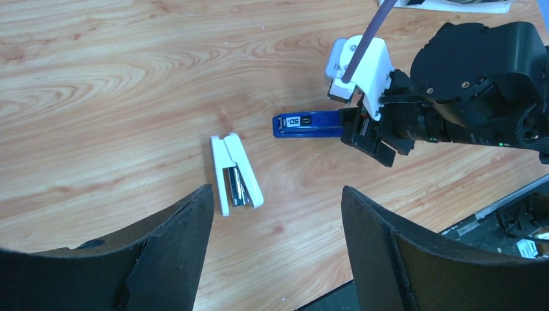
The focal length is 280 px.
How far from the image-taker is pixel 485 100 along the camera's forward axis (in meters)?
0.178

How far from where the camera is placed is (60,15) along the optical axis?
34.6 centimetres

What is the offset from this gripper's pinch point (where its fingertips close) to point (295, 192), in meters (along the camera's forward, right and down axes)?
(0.265, 0.025, 0.032)

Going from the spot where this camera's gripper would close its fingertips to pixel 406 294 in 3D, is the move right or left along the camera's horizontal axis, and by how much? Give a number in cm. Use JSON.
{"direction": "right", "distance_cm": 3.5}

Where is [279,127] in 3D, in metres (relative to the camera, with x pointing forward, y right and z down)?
(0.396, 0.000, -0.043)

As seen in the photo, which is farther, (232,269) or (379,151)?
(232,269)

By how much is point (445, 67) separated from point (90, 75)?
1.270 ft

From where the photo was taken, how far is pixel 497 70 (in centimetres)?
16.1

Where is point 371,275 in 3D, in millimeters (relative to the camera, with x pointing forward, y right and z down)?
(99, 33, 41)

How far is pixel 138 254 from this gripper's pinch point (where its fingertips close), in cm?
8.8

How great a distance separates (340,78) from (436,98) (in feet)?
0.294

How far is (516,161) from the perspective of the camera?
0.565m

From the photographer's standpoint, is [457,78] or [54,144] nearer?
[457,78]

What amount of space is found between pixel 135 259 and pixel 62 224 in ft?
1.117

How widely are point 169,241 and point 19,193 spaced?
34.5 cm

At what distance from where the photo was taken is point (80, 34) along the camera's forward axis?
1.148 ft

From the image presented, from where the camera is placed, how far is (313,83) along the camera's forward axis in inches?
17.44

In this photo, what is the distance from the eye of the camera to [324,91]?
0.447 metres

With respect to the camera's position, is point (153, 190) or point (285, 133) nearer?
point (153, 190)

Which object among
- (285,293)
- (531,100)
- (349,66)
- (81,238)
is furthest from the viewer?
(285,293)

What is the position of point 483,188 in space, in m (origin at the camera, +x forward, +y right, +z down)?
(0.530, 0.389, 0.057)

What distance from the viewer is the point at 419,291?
66 mm

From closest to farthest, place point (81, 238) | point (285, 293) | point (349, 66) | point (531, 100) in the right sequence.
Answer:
point (531, 100) → point (349, 66) → point (81, 238) → point (285, 293)

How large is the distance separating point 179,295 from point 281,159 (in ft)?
1.054

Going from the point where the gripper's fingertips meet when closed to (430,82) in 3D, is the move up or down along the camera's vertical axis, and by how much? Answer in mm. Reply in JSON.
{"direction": "up", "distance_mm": 69}

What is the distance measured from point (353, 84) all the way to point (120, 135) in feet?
0.946

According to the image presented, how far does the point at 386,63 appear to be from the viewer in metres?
0.273
